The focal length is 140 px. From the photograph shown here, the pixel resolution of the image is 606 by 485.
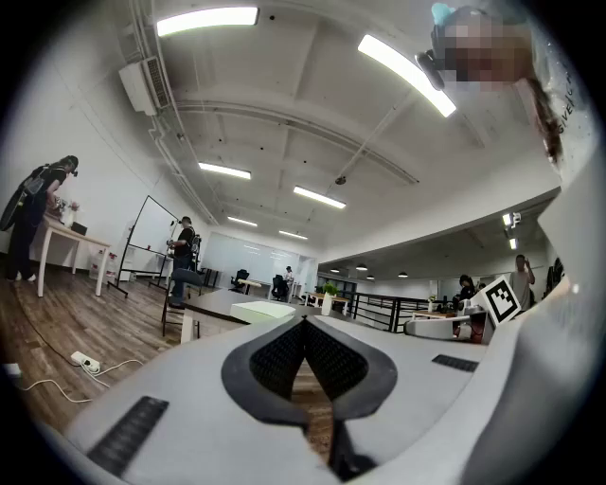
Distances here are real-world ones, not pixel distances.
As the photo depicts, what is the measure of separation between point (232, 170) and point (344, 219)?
4263mm

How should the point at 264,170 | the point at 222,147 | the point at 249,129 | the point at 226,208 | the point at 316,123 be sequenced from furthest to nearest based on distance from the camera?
the point at 226,208 > the point at 264,170 > the point at 222,147 > the point at 249,129 > the point at 316,123

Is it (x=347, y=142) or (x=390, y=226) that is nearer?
(x=347, y=142)

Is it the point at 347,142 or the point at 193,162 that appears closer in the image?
the point at 347,142

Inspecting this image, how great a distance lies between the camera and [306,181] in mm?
3910

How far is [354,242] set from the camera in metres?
4.699

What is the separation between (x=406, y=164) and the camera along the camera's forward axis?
2315mm

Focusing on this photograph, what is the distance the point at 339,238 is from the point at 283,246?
258.6 centimetres

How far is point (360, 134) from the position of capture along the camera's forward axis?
79.04 inches

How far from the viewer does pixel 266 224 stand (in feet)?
21.953

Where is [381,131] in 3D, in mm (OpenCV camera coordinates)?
(1267, -1843, 1834)

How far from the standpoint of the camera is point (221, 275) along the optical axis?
18.050ft

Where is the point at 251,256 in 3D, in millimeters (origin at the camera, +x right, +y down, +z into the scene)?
(-2329, 587, 6116)

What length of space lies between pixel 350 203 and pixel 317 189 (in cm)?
117.1

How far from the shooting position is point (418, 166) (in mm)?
2246

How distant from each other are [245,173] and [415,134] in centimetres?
329.1

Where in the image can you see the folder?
[261,308]

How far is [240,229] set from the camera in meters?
6.318
